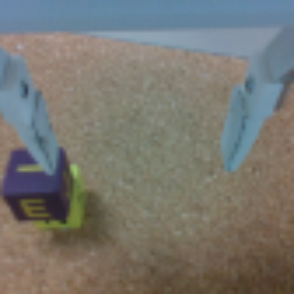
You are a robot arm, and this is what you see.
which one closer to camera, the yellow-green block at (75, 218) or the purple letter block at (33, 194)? the purple letter block
